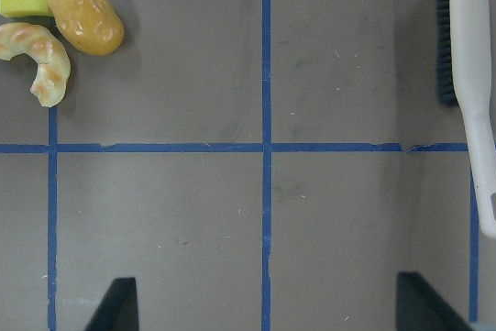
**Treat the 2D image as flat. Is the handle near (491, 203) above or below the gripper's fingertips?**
above

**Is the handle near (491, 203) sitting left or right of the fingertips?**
right

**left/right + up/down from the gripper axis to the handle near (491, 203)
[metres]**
right: 0.230 m; down: 0.034 m

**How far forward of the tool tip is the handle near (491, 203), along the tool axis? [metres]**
0.239 m

